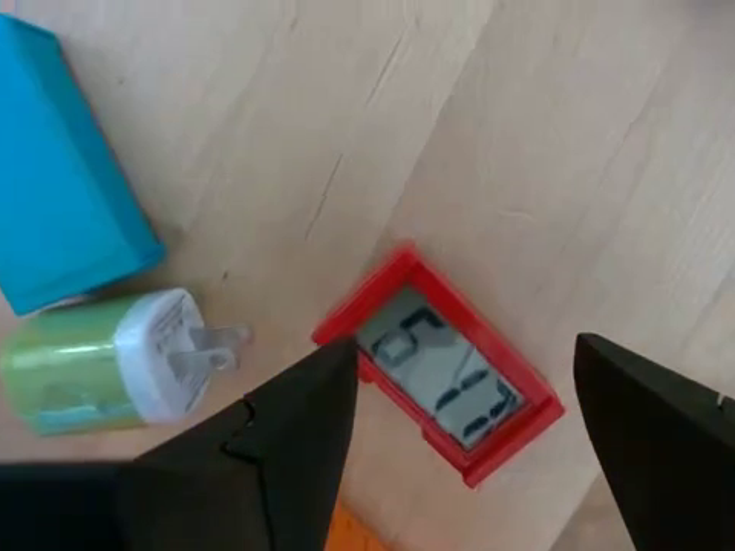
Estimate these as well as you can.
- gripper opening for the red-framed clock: 3.4 cm
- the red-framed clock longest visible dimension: 6.4 cm
